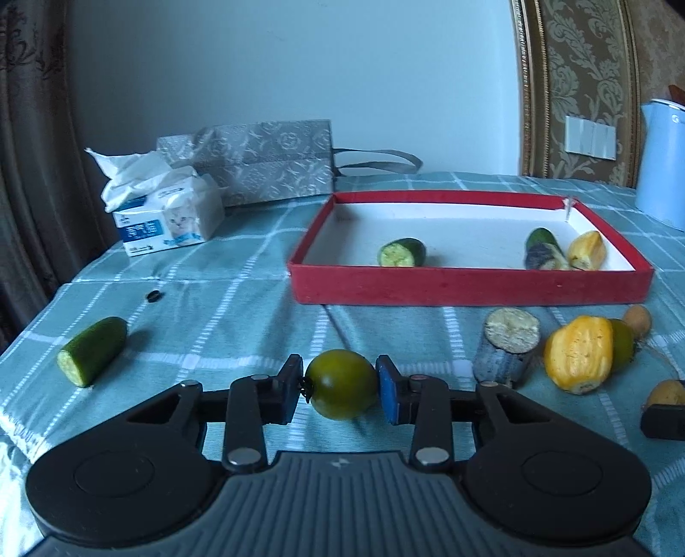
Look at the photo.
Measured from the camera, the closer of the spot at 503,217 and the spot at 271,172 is the spot at 503,217.
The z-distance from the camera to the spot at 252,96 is 0.660 m.
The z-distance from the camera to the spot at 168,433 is 0.061 m.
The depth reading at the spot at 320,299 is 0.240 m.
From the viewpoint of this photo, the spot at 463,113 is 0.640 m away.
